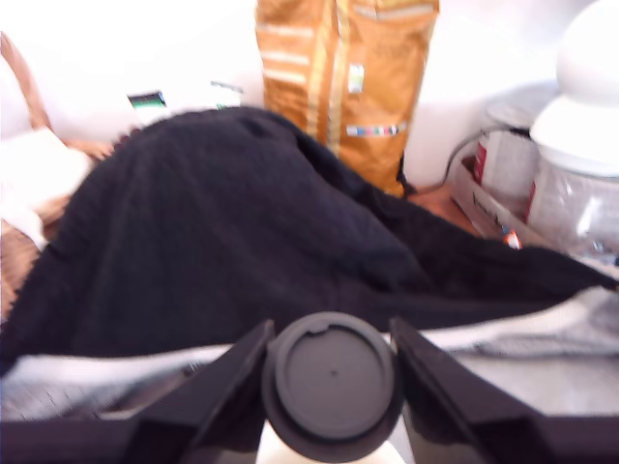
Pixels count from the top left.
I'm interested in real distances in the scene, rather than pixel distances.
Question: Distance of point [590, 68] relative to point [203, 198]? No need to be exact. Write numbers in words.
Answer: Twenty-eight centimetres

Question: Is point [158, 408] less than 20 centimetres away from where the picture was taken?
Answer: Yes

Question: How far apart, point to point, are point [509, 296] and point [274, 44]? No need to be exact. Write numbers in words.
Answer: Twenty-nine centimetres

